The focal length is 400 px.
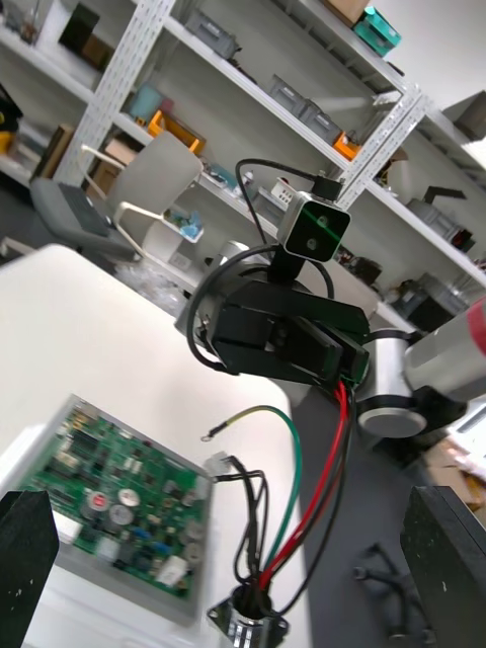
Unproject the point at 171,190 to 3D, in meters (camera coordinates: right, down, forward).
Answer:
(-0.313, -0.607, 1.825)

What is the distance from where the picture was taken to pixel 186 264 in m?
2.722

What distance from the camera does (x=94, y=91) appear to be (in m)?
2.336

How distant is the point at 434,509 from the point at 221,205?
276.5 centimetres

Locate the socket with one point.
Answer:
[248,623]

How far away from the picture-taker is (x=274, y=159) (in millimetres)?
2710

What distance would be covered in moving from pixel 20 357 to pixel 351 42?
2.274 meters

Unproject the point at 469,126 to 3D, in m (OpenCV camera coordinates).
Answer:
(1.217, -1.043, 2.082)

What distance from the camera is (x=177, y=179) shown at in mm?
1835

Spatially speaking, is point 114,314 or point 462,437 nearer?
point 114,314

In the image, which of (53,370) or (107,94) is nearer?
(53,370)

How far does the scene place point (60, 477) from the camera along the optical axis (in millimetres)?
345

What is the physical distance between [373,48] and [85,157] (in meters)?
1.635

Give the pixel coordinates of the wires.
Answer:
(299, 472)

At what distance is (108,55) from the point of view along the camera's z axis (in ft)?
7.618

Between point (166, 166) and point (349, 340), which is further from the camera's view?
point (166, 166)

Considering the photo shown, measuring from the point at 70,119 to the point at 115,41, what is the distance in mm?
557

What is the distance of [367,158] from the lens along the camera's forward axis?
229.0 cm

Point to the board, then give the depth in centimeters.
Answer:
(112, 506), 35.3 centimeters

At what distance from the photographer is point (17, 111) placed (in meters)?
2.413
